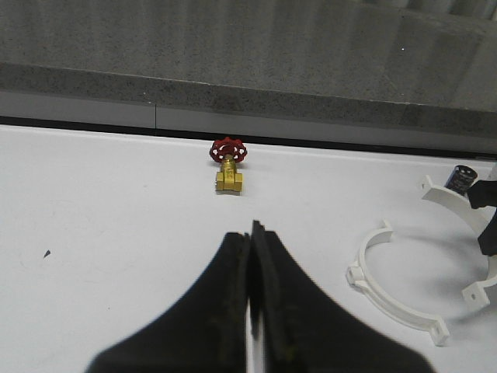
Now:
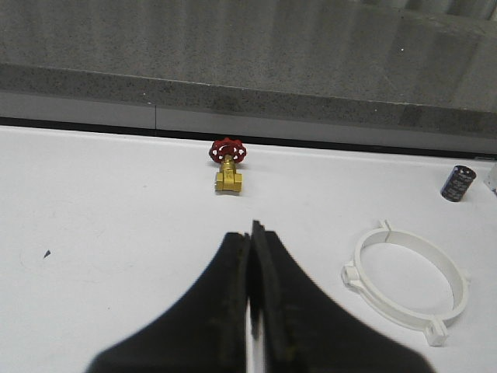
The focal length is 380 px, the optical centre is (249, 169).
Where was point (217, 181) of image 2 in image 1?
[218, 181]
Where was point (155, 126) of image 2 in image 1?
[155, 125]
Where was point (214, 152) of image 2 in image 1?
[215, 152]
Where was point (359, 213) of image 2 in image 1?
[360, 212]
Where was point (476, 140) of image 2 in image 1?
[477, 139]
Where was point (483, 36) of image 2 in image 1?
[483, 36]
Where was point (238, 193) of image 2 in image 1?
[238, 193]
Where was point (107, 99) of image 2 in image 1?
[107, 98]
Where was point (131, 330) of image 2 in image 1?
[132, 331]
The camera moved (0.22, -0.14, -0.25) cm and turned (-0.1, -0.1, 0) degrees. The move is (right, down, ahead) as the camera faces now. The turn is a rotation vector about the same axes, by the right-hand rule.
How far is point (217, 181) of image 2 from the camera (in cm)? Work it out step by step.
Same point in image 1: (218, 181)
Lens distortion: small
Corrected for the turn = (218, 181) rotated by (0.1, 0.1, 0) degrees = (219, 180)
Shift in x = 219 - 217 = 2 px, too small to triangulate
Estimated depth ≈ 48.8 cm
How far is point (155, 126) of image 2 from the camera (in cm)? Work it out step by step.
Same point in image 1: (155, 125)
Lens distortion: small
Corrected for the turn = (155, 125) rotated by (0.1, 0.1, 0) degrees = (156, 124)
Shift in y = 124 - 126 = -2 px, too small to triangulate
Estimated depth ≈ 58.4 cm
